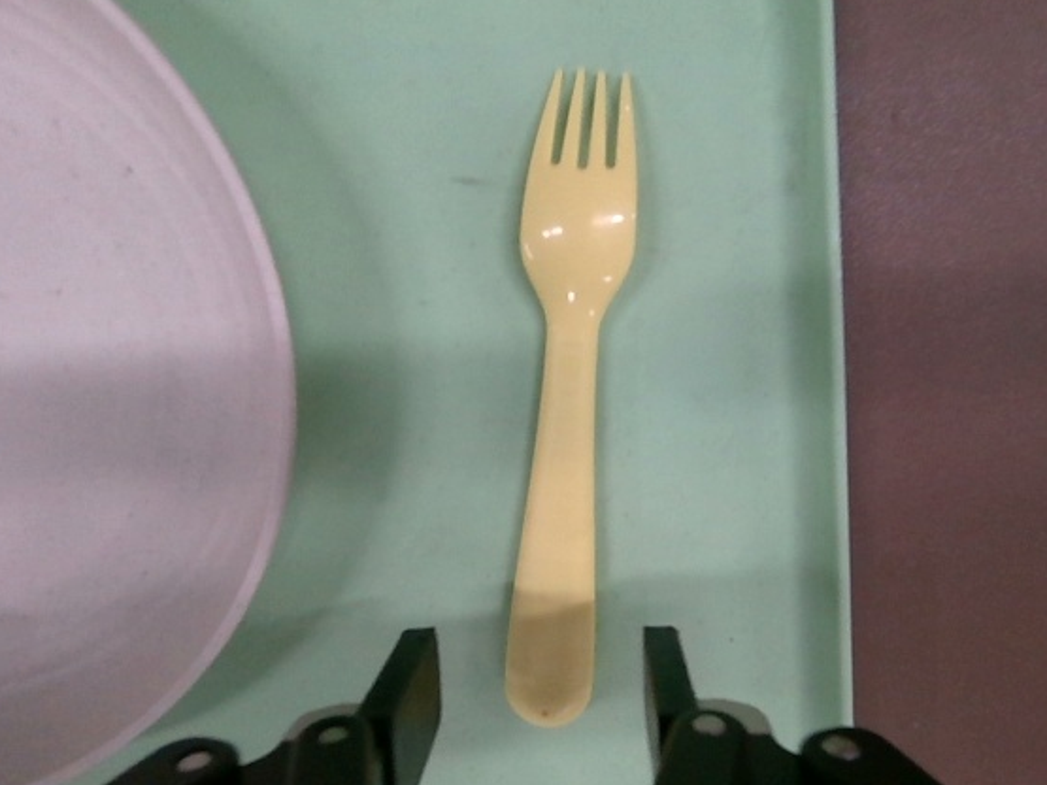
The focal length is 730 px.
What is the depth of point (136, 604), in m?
0.177
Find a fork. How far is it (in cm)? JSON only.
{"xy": [568, 378], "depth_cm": 17.1}
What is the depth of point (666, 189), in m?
0.167
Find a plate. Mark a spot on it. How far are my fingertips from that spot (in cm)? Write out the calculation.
Where the fingertips would meet: pixel (539, 665), depth ≈ 16.4 cm
Plate: pixel (112, 378), depth ≈ 16.8 cm
Forward = object depth − fingertip depth = 16.8 − 16.4 = 0.4 cm
Right of the fingertips ≈ -10.0 cm
Down from the fingertips ≈ -6.5 cm
Straight-line distance = √(forward² + right² + down²) = √(0.4² + (-10.0)² + (-6.5)²) = 11.9 cm
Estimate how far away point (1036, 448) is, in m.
0.185
